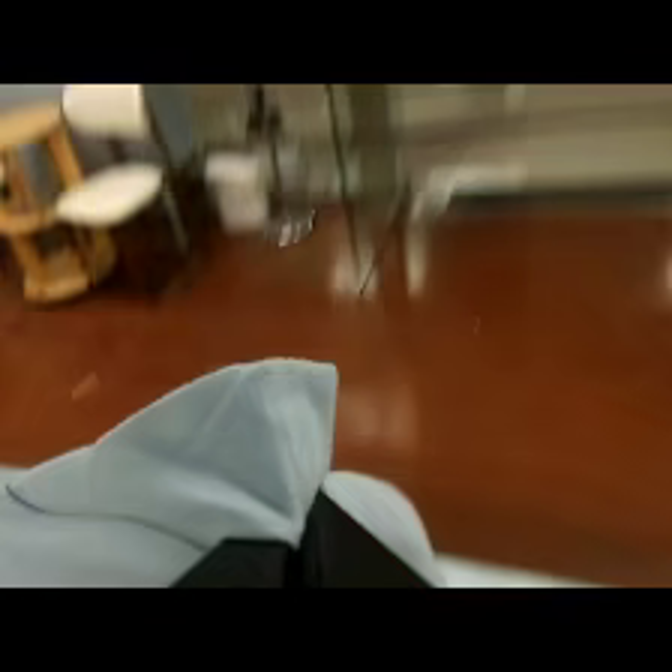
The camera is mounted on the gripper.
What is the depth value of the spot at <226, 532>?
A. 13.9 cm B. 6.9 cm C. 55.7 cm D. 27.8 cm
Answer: A
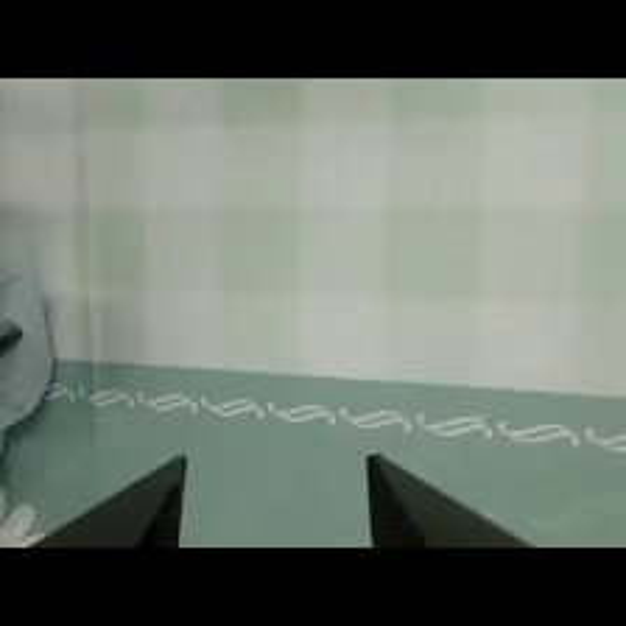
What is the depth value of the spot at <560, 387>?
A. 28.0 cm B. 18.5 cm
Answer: A
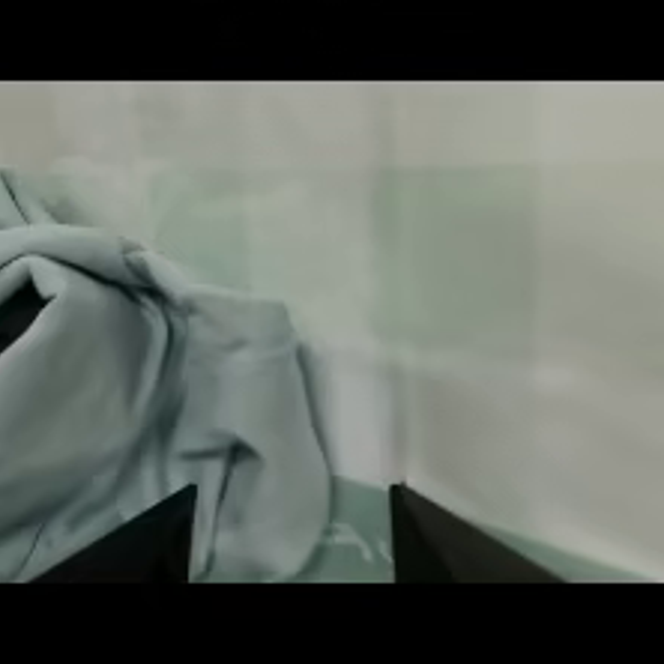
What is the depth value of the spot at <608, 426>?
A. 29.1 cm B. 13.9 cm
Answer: B
